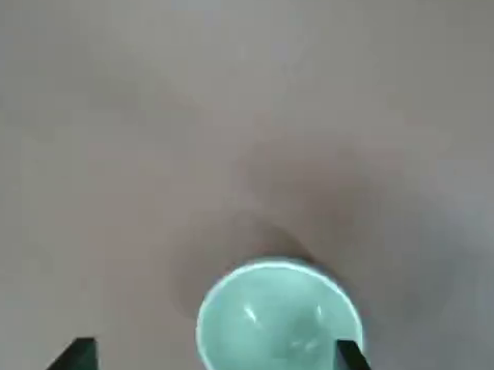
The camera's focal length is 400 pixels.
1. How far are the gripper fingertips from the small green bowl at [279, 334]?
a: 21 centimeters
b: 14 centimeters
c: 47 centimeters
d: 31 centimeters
a: 21 centimeters
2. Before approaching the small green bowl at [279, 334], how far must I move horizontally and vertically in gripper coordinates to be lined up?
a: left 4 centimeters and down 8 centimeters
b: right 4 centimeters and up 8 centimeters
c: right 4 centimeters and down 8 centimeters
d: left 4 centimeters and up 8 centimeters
c: right 4 centimeters and down 8 centimeters
